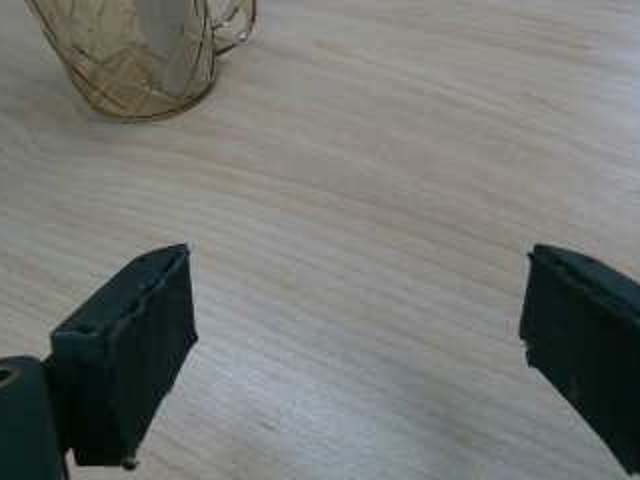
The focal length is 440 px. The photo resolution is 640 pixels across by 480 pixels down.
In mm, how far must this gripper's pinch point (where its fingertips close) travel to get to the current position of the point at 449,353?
53

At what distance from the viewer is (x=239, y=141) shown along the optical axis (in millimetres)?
200

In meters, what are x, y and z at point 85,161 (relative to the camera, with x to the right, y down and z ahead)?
(-0.105, -0.035, 0.193)

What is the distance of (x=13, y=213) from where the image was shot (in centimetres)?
17.6

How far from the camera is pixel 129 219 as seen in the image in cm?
17.4

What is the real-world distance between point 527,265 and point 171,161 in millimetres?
153

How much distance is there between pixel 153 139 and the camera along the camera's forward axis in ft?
0.661

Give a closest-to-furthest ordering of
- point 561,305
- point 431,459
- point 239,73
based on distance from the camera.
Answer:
1. point 561,305
2. point 431,459
3. point 239,73

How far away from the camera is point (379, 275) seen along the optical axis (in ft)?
0.517

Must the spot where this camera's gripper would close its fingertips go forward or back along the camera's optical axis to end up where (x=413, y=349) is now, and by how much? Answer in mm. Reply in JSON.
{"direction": "forward", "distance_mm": 29}

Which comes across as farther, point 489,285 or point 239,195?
point 239,195

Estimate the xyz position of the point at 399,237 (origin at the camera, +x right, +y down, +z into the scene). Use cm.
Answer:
(3.0, -0.1, 16.7)

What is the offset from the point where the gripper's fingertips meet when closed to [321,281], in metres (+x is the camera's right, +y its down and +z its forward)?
(-0.008, 0.008, 0.044)

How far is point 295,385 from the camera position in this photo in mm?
135

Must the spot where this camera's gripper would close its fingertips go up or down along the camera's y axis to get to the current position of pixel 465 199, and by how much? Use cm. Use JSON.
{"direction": "up", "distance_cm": 2.3}

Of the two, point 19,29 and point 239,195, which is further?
point 19,29

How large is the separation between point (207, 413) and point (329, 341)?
0.043m

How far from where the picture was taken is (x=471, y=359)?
0.139 m

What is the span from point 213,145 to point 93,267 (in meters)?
0.075

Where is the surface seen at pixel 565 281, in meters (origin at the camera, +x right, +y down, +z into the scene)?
(0.045, 0.008, 0.080)

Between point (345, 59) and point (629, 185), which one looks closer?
point (629, 185)

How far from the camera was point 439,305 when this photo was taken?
0.150 m

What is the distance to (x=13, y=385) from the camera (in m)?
0.060

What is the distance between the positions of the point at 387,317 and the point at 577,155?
0.392 ft

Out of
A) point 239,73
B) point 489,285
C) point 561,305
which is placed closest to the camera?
point 561,305

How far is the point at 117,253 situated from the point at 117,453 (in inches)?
4.35

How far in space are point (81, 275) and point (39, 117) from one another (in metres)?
0.104
